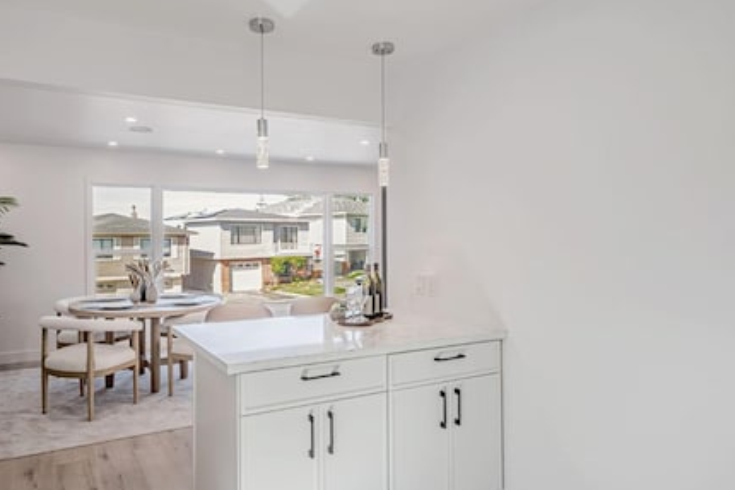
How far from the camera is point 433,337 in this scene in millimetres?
2384

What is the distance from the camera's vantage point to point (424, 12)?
2.41 m

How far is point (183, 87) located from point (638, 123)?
6.57 feet

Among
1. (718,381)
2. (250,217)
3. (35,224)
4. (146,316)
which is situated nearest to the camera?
(718,381)

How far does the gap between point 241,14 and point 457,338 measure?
179 centimetres

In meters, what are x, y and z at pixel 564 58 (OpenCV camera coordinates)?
(0.83, -0.80, 2.35)

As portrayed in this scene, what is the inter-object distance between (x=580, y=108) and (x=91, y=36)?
7.22 feet

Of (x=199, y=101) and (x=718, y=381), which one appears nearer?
(x=718, y=381)

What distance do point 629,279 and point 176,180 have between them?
5.39 m

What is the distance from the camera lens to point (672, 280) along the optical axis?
2011 millimetres

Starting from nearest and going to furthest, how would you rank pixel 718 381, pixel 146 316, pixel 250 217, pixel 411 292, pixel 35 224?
pixel 718 381 < pixel 411 292 < pixel 146 316 < pixel 35 224 < pixel 250 217

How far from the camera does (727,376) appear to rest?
1.88 meters

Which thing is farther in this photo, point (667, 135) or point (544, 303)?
point (544, 303)

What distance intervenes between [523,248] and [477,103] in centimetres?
79

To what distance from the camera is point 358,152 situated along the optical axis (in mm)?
6657

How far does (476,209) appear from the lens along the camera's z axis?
275cm

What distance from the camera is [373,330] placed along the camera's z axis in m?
2.51

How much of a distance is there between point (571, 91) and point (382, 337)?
4.36 feet

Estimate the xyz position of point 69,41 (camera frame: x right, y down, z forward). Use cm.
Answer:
(-137, -94, 221)

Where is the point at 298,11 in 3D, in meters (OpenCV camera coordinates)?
(-0.32, -1.06, 2.31)

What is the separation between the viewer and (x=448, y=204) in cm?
290

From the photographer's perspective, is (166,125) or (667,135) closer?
(667,135)

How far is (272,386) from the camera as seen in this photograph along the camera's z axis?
1.91 meters
